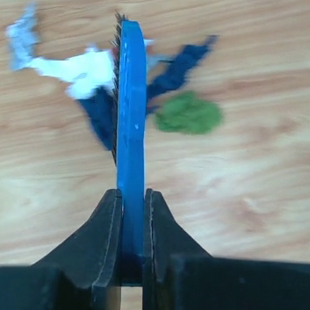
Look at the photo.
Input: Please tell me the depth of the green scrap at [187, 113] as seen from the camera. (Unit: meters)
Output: 0.398 m
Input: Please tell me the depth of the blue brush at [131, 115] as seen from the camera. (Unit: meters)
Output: 0.136 m
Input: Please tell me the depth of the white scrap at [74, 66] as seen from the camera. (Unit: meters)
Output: 0.409 m
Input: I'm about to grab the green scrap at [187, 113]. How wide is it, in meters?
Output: 0.046 m
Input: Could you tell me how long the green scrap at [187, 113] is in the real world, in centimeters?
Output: 7.2 cm
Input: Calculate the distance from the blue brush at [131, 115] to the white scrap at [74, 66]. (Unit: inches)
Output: 11.5 in
